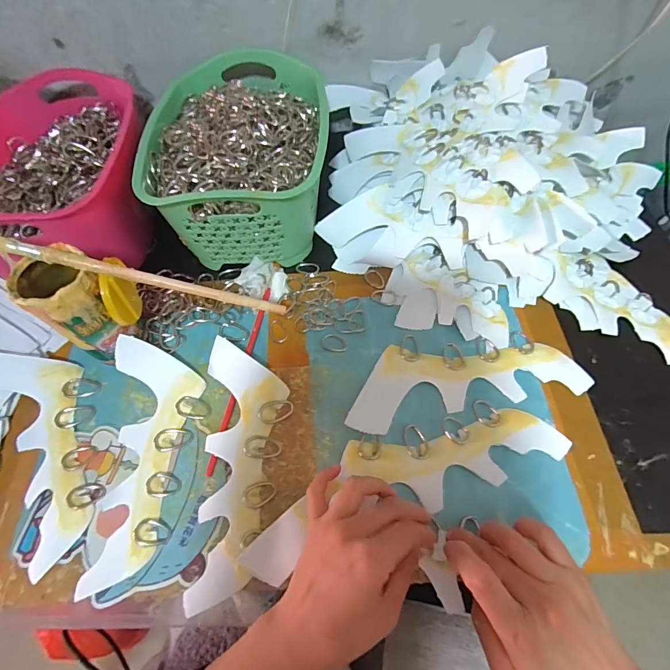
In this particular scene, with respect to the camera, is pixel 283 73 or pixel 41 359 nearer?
pixel 41 359

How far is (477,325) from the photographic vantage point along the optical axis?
41.0 cm

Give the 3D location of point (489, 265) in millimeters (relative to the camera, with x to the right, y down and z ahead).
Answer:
(175, -78, 431)

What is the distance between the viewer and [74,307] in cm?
32.7

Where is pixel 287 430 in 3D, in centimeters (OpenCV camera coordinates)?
(-4.7, 9.3, 37.2)

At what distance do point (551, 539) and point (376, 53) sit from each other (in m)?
0.582

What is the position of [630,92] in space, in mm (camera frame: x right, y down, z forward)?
(449, -368, 580)

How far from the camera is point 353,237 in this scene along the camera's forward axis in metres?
0.459

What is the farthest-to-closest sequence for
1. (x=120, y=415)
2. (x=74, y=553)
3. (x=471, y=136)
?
(x=471, y=136) > (x=120, y=415) > (x=74, y=553)

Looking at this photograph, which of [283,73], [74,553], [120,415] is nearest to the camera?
[74,553]

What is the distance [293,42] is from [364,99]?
0.117 metres

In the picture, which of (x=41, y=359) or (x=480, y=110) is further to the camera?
(x=480, y=110)

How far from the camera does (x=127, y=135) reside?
0.426 metres

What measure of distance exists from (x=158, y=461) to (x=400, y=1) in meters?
0.582

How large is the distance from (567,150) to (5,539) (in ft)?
2.194

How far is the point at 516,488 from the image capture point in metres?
0.331

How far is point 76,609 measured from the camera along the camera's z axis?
307 millimetres

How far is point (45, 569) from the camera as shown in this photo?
12.40 inches

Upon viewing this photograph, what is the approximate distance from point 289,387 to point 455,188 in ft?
0.884

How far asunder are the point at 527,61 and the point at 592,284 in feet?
0.836

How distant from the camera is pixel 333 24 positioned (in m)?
0.487

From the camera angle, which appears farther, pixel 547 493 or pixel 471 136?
pixel 471 136

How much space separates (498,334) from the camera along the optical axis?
15.90 inches
